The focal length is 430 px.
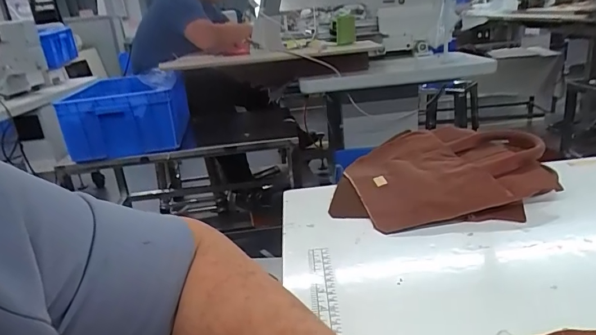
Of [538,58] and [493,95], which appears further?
[493,95]

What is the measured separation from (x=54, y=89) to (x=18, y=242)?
7.444 ft

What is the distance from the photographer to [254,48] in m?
1.35

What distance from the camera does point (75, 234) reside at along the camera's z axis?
0.748 feet

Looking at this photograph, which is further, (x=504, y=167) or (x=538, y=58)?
(x=538, y=58)

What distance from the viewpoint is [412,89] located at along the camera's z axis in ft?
4.97

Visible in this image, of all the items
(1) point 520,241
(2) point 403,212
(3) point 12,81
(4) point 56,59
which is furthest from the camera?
(4) point 56,59

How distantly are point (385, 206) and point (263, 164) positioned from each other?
6.880ft

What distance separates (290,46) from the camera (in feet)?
4.67

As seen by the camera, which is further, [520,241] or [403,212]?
[403,212]

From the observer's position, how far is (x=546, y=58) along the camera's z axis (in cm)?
229.5

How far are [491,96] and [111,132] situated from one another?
222.8 cm

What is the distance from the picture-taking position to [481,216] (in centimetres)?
46.4

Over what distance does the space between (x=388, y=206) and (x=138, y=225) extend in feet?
1.04

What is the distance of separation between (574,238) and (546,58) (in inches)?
87.41

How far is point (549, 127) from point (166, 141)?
225.6 cm

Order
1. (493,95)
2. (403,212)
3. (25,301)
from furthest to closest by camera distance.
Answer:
(493,95), (403,212), (25,301)

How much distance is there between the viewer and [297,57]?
1.36 meters

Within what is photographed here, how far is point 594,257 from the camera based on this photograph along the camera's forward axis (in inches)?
17.60

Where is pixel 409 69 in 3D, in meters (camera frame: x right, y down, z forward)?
(0.355, -0.314, 1.363)

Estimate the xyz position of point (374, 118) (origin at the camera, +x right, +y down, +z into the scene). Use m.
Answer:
(0.301, -0.192, 1.682)

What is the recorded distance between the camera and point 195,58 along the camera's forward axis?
1507mm

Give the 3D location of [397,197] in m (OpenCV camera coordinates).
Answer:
(0.123, 0.037, 0.527)
